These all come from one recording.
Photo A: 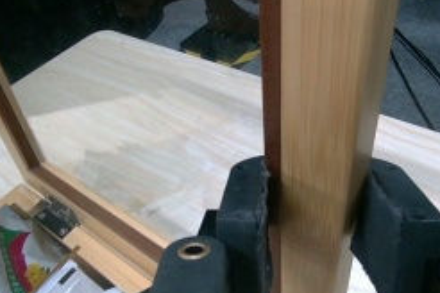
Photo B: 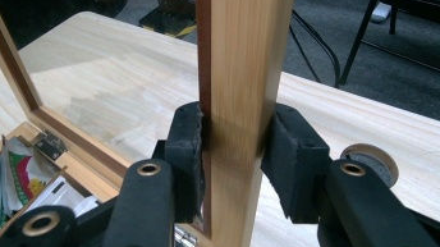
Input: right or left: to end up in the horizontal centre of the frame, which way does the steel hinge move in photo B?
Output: right
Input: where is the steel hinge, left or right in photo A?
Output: left
